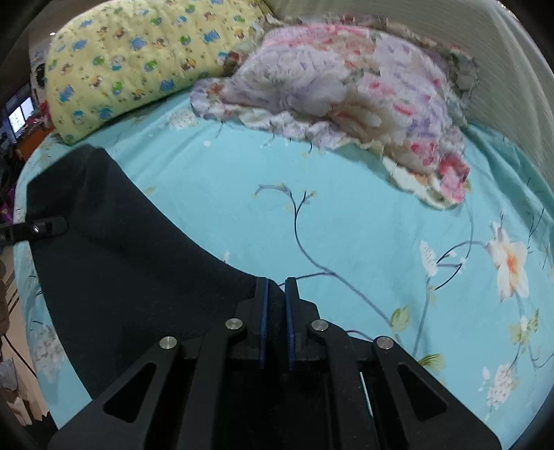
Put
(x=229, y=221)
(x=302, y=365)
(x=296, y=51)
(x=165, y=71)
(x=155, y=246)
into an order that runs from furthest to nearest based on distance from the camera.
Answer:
1. (x=165, y=71)
2. (x=296, y=51)
3. (x=229, y=221)
4. (x=155, y=246)
5. (x=302, y=365)

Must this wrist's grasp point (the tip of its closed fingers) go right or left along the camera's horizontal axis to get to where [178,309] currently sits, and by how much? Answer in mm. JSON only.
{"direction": "left", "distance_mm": 62}

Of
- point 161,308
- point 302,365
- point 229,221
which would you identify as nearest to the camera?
point 302,365

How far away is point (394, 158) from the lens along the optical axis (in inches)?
8.84

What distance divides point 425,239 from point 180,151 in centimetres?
31.6

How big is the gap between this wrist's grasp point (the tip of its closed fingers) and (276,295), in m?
0.005

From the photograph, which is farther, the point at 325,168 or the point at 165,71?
the point at 165,71

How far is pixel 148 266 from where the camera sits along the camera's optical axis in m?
0.136

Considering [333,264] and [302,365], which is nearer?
[302,365]

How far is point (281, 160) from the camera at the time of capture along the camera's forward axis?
23.8 cm

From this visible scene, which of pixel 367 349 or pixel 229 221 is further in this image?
pixel 229 221

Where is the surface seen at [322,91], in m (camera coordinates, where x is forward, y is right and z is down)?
(0.239, 0.063, -0.183)

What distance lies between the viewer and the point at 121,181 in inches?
6.61

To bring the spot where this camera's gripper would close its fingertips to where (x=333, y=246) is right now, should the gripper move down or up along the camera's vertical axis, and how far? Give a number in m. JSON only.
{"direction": "up", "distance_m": 0.021}

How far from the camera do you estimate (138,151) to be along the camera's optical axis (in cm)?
26.1

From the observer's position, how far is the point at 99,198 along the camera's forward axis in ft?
0.512

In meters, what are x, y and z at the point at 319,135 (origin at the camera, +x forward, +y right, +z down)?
(0.254, 0.058, -0.121)

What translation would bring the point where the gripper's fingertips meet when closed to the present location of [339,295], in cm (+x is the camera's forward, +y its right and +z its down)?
(2.1, 4.8, 1.4)

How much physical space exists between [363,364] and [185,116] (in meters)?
0.395

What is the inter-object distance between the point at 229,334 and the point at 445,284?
192mm

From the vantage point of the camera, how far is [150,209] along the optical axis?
156mm

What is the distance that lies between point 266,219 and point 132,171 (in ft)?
0.695

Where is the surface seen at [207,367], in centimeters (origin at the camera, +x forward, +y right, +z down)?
(5.3, -2.1, 4.2)

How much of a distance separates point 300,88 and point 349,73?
0.073 meters

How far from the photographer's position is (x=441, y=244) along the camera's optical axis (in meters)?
0.168

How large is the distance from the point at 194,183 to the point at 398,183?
23.1cm

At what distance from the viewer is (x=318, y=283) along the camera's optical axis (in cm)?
15.7
